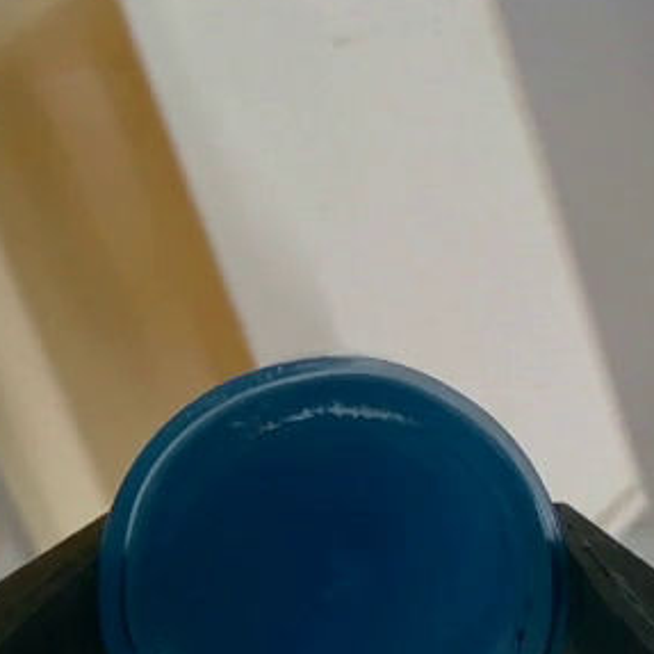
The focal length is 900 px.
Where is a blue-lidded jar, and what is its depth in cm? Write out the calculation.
Position in the image: (336, 591)
Edges: (103, 606), (562, 570)
Apparent span = sqrt((562 - 103)**2 + (606 - 570)**2) = 460 px
True span ~ 6.2 cm
Distance from the camera = focal length * true span / apparent span = 900 * 6.2 / 460 = 12.1 cm
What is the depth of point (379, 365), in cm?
12.5
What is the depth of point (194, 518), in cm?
12.0
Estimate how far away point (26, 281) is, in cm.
26.7
